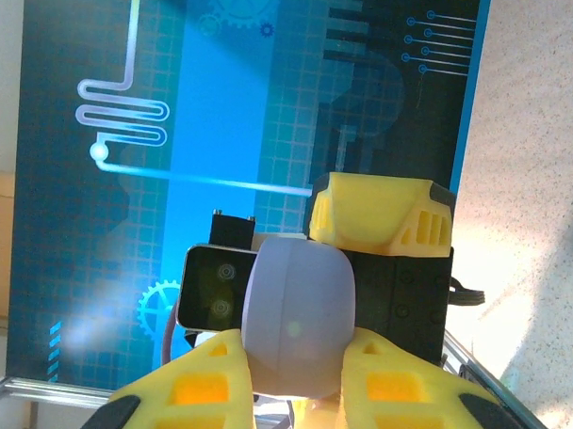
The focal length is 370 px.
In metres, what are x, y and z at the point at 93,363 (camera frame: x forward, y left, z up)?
(0.848, 0.445, -0.345)

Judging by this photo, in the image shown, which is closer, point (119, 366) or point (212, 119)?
point (212, 119)

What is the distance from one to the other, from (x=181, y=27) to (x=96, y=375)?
0.802 m

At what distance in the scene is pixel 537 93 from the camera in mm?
509

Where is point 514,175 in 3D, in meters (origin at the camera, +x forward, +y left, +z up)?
(0.539, -0.338, 0.058)

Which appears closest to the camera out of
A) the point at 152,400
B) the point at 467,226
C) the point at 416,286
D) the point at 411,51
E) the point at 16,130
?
the point at 152,400

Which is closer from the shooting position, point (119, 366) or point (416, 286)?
point (416, 286)

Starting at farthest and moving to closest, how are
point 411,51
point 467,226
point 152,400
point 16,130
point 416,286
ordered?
point 16,130 → point 411,51 → point 467,226 → point 416,286 → point 152,400

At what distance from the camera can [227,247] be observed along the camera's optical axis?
0.184 meters

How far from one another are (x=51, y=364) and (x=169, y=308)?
1.025 feet

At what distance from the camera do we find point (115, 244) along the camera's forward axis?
2.700ft

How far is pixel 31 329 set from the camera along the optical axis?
0.845 m

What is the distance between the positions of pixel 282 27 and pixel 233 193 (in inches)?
14.33

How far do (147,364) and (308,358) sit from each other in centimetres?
88.5

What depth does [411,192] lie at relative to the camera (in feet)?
0.342

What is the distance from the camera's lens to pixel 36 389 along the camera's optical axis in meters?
0.832

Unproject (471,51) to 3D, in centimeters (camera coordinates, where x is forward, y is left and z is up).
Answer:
(76.4, -38.9, 34.3)

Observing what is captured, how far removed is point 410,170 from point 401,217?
73.3cm

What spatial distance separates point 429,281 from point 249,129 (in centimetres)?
67.8

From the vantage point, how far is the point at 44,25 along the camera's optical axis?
783 millimetres

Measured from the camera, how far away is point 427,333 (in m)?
0.164

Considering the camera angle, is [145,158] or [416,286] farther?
[145,158]

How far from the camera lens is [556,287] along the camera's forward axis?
422 mm
